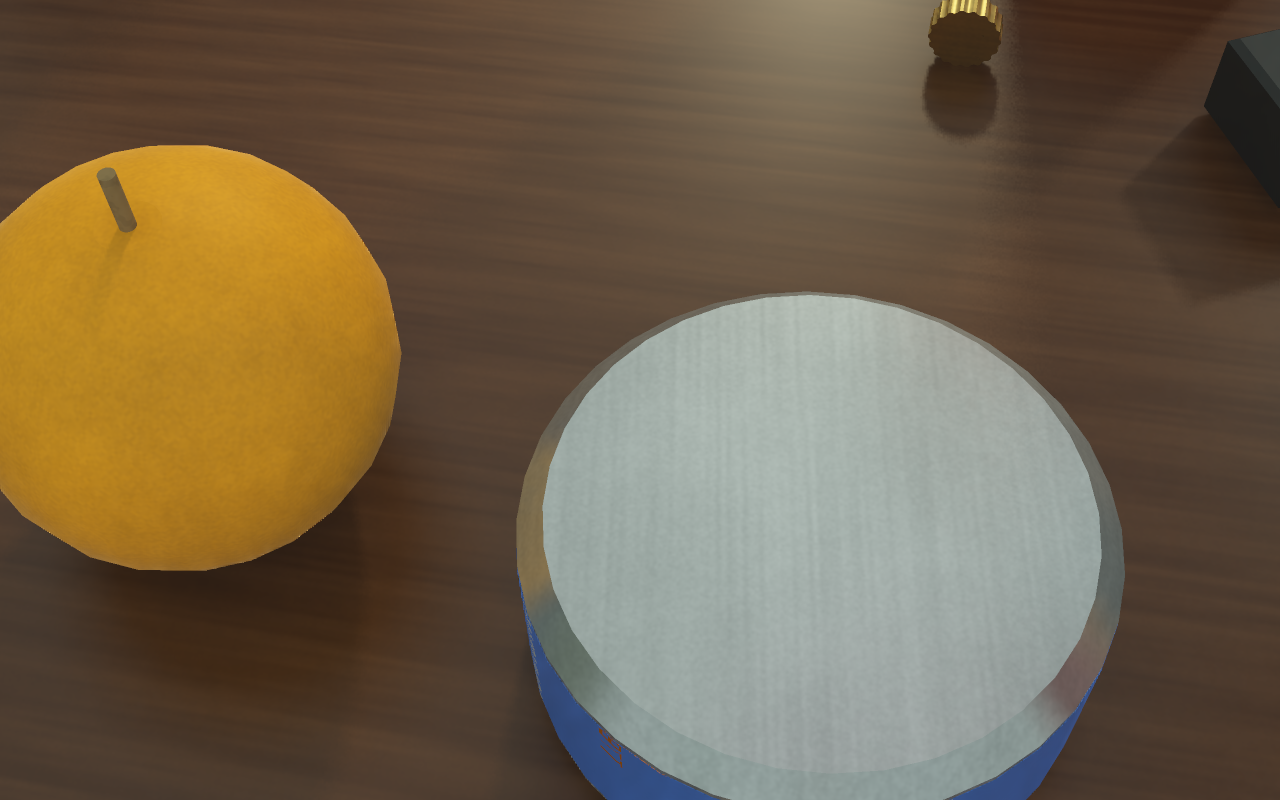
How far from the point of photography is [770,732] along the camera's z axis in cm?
19.9

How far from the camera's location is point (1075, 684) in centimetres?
20.4

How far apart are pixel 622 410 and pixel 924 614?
0.172 ft

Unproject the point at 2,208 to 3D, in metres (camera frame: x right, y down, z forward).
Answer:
(-0.123, -0.037, 0.302)

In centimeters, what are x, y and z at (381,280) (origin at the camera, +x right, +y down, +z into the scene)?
(-4.0, -1.8, 24.1)

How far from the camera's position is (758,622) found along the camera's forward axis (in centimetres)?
20.8

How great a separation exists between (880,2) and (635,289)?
0.306ft

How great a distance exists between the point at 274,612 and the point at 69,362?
5.8cm

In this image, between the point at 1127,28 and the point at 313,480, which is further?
the point at 1127,28

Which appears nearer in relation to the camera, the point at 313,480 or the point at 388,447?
the point at 313,480

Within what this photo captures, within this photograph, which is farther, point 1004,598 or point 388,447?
point 388,447

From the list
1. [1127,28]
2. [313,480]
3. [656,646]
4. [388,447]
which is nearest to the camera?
[656,646]

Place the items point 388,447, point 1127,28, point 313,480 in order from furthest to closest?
point 1127,28
point 388,447
point 313,480

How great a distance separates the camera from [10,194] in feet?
0.997

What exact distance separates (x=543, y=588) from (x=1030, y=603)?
0.214 feet

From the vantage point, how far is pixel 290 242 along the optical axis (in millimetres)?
222

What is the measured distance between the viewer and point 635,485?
221 millimetres

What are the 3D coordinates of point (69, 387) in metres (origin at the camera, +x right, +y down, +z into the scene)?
(-0.076, -0.002, 0.210)

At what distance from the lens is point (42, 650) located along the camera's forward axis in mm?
247

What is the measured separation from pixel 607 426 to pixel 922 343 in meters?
0.049

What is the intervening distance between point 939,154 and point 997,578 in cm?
11.9

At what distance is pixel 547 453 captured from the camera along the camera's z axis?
22.6 centimetres

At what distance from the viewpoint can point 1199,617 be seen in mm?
246
